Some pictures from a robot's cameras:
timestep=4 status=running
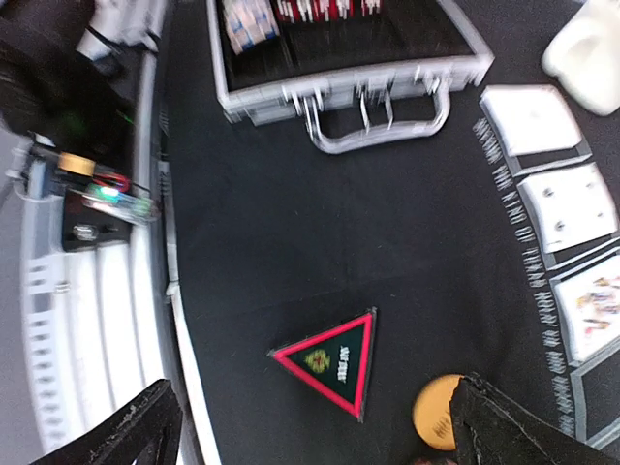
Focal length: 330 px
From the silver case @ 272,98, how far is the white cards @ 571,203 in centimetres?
25.5
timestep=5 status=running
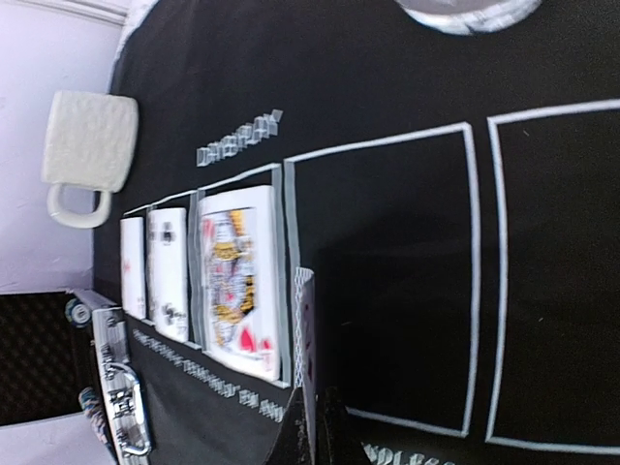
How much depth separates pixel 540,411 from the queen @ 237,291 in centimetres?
8.1
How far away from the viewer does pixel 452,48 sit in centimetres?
8.7
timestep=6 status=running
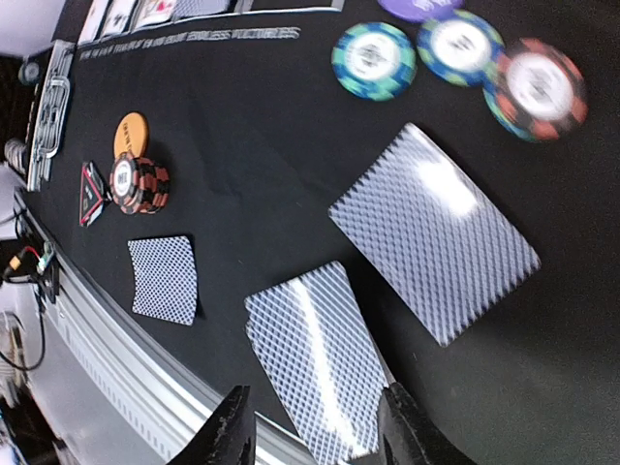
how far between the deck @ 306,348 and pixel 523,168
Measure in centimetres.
13.4
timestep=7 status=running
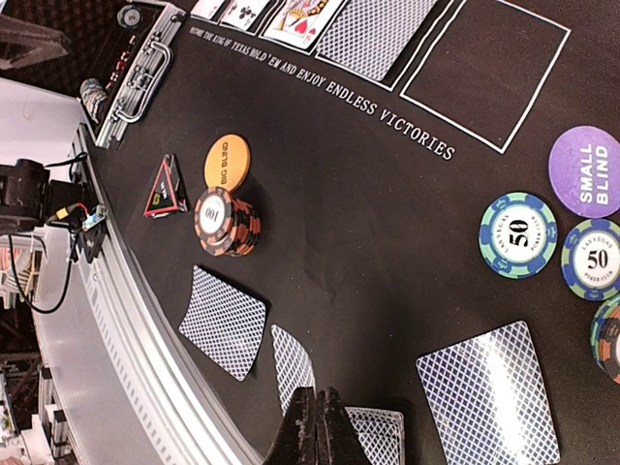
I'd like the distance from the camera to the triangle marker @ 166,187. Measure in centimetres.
28.5
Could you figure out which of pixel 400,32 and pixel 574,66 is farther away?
pixel 400,32
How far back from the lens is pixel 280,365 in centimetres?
20.7
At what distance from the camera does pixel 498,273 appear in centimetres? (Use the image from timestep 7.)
14.5
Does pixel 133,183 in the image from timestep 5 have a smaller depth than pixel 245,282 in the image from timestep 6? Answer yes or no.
No.
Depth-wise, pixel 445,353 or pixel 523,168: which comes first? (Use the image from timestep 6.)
pixel 523,168
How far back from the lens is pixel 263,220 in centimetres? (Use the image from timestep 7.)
22.9
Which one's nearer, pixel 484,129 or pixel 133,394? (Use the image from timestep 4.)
pixel 133,394
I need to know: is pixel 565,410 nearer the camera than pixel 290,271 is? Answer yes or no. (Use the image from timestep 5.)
Yes.
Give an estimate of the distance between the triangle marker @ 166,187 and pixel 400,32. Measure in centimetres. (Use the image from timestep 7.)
23.5
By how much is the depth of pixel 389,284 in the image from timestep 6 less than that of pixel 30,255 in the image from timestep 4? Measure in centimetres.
6.1
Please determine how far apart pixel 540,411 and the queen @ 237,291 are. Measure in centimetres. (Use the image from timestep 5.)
12.9
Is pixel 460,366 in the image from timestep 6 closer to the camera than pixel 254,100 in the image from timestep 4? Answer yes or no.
Yes.
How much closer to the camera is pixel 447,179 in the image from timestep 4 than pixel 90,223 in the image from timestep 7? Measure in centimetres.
15.2
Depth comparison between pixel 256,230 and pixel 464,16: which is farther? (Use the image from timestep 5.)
pixel 256,230
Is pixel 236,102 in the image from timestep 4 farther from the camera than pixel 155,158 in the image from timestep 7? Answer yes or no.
No.
